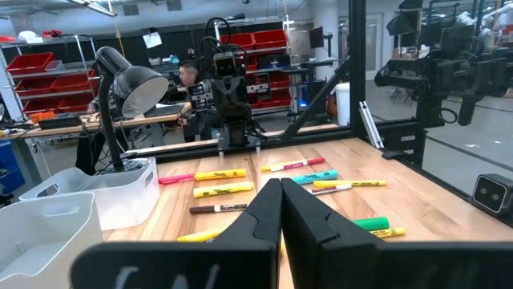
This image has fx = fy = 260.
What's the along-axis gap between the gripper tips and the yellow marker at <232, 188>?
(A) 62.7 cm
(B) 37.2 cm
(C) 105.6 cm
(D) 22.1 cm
(B)
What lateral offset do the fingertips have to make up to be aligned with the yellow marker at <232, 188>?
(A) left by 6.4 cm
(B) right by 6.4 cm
(A)
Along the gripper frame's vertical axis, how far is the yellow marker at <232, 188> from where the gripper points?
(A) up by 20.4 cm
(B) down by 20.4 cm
(B)
